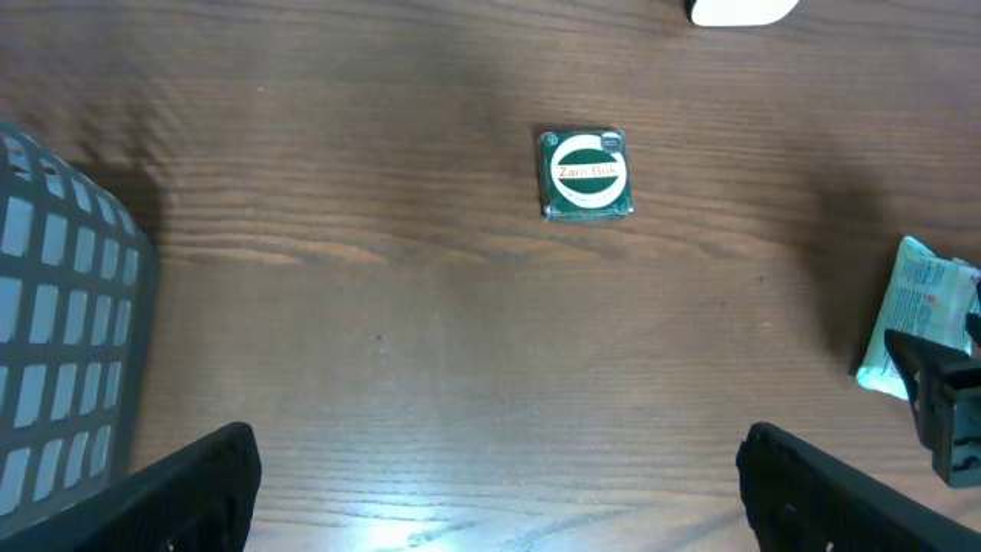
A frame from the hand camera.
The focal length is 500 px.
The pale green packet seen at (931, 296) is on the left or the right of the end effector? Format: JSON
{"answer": "right"}

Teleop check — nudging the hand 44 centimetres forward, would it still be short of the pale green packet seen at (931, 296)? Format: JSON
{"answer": false}

